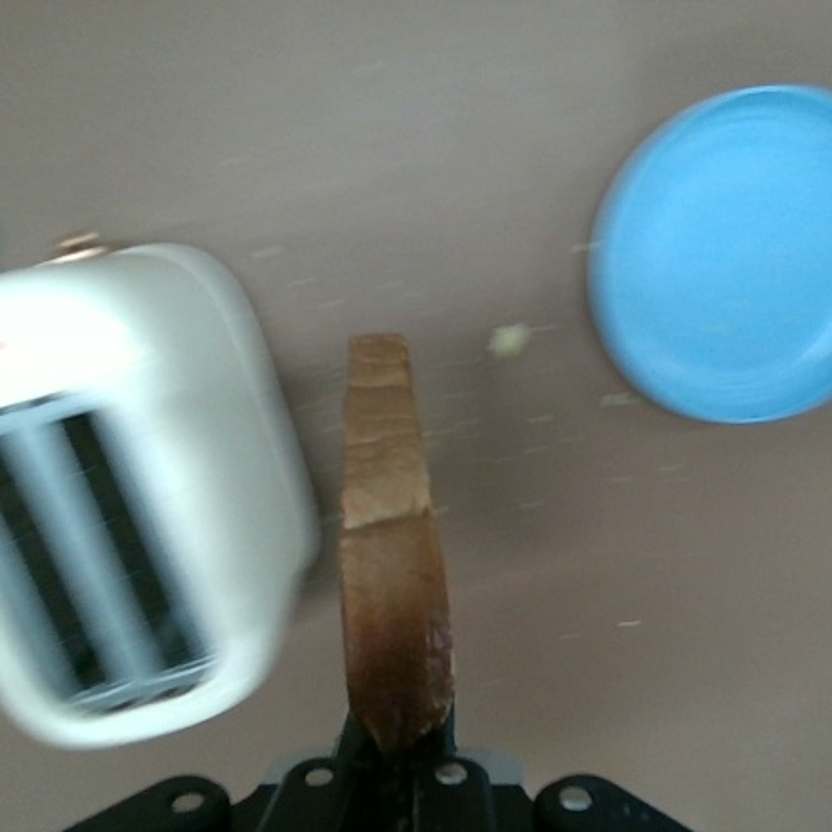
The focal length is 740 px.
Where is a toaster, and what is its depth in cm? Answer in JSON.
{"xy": [79, 487], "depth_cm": 32.1}
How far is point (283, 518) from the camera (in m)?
0.419
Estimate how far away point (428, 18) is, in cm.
41.6
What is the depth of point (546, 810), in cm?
10.7
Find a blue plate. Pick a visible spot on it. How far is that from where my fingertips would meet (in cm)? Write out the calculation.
Where the fingertips would meet: pixel (402, 716), depth ≈ 16.4 cm
Blue plate: pixel (762, 254), depth ≈ 45.6 cm
Forward = object depth − fingertip depth = 45.6 − 16.4 = 29.2 cm
Right of the fingertips ≈ 20.5 cm
Down from the fingertips ≈ -17.5 cm
Straight-line distance = √(forward² + right² + down²) = √(29.2² + 20.5² + (-17.5)²) = 39.7 cm
